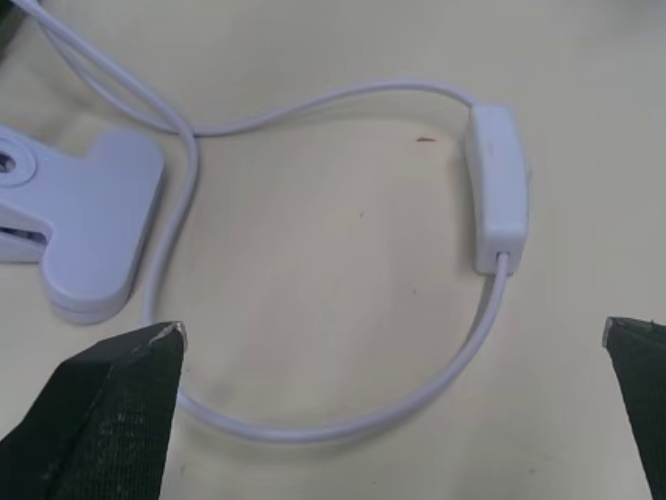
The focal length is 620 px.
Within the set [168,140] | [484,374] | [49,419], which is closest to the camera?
[49,419]

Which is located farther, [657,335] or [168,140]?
[168,140]

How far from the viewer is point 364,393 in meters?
0.17

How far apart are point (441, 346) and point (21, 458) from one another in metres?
0.14

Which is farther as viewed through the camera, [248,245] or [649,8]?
[649,8]

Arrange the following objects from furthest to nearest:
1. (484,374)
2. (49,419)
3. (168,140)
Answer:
(168,140) > (484,374) > (49,419)

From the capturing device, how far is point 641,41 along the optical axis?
0.27 m

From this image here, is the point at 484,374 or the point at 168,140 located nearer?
the point at 484,374

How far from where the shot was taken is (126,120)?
0.812ft

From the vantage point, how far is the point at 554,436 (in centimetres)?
16.0

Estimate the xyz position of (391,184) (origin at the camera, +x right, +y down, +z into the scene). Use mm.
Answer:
(21, -23, 223)

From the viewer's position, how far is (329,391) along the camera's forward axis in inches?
6.82

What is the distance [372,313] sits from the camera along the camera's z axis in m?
0.19

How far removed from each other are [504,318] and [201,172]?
0.396 ft

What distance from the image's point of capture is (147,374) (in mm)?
85

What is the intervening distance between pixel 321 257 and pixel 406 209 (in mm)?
36

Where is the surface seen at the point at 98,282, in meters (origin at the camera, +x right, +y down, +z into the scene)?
(-0.071, 0.010, 0.187)

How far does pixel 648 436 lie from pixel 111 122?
222 millimetres

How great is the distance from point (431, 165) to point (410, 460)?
11.1 cm

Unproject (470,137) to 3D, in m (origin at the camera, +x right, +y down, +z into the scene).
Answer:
(0.048, -0.039, 0.215)

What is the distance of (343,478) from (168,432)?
0.247 ft

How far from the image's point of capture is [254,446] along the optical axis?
16.3 centimetres

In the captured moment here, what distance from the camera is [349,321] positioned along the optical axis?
18.8 centimetres
